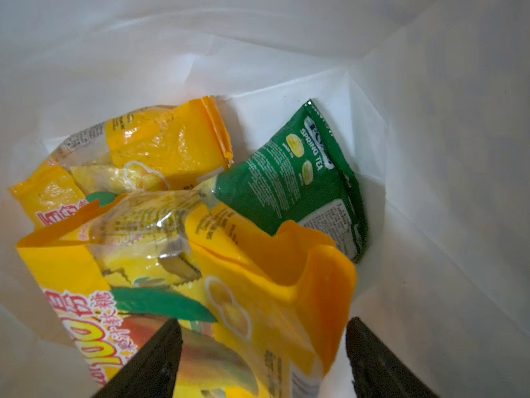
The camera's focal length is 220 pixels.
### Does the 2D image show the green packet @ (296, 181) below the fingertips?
no

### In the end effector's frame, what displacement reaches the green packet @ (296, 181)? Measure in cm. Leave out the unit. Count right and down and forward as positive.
[2.1, -2.6, 9.0]

